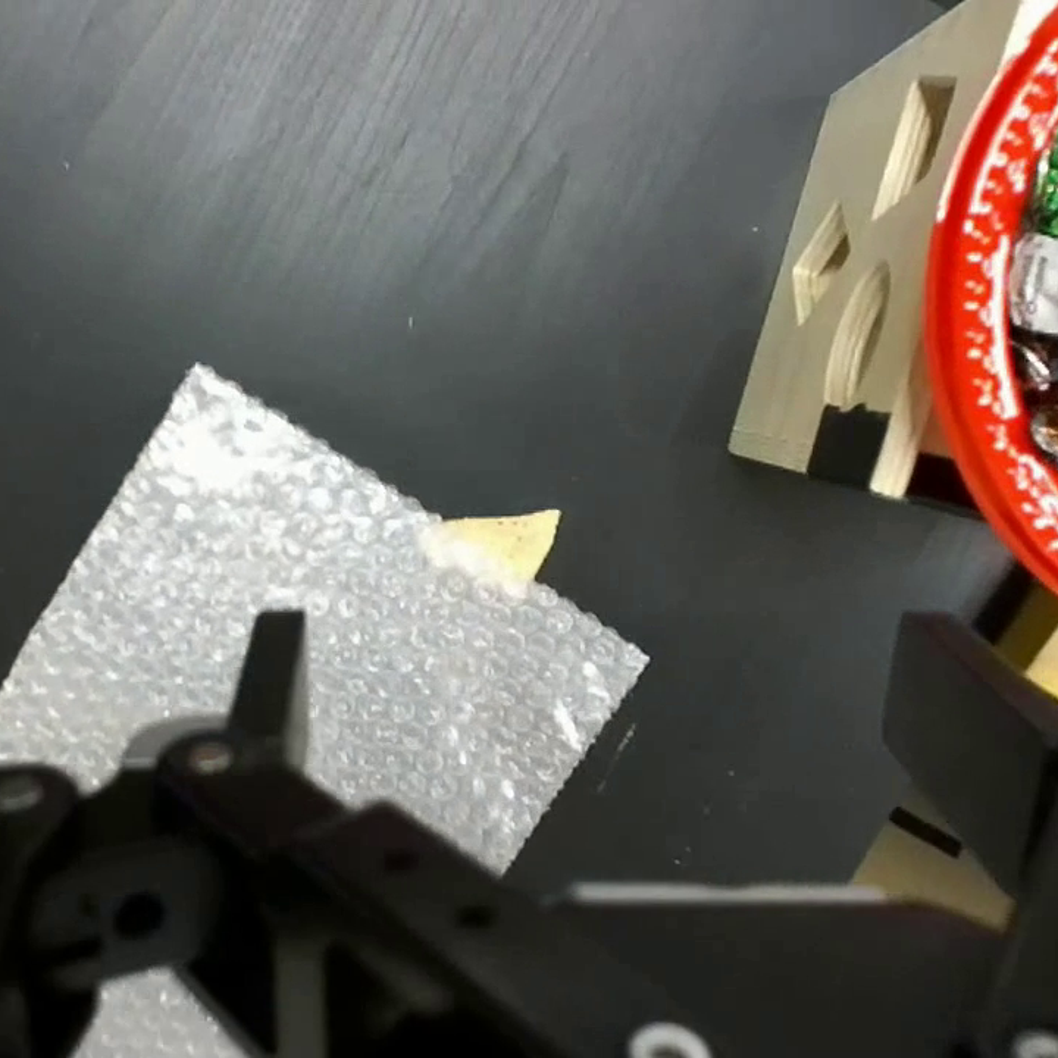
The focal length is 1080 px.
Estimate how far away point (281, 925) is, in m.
0.095
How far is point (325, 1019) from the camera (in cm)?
10.0
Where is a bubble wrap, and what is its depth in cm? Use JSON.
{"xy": [472, 678], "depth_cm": 43.4}
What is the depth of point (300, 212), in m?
0.420
